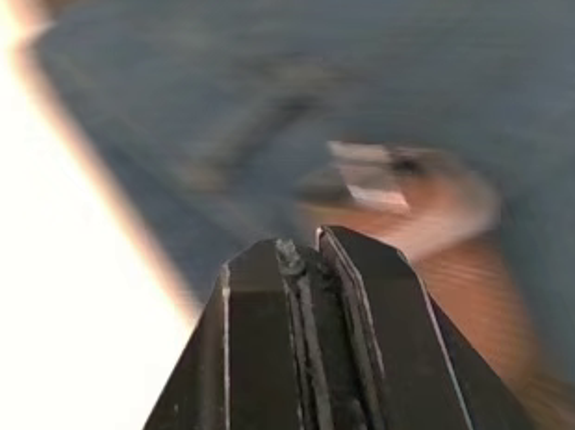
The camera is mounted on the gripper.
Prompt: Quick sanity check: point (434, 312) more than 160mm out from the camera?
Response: no

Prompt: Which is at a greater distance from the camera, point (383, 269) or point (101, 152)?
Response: point (101, 152)

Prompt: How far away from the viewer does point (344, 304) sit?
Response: 74mm

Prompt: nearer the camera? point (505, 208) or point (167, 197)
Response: point (505, 208)

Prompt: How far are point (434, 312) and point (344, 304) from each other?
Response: 9mm

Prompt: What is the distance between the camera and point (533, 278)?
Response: 191mm

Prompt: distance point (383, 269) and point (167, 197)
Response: 191mm

